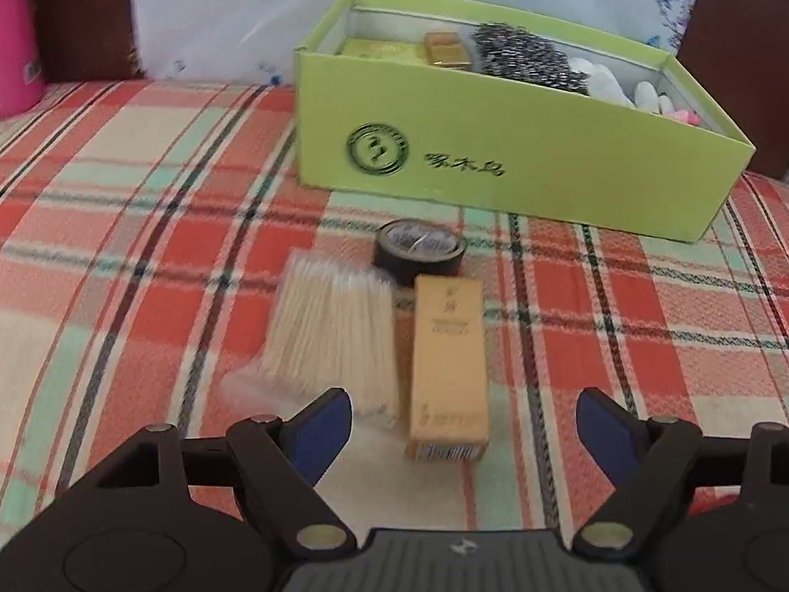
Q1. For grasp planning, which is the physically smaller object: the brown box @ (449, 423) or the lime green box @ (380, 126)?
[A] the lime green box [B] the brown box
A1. B

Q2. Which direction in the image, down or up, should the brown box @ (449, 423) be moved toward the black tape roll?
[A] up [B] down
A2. A

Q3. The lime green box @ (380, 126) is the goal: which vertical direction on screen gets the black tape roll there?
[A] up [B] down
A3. A

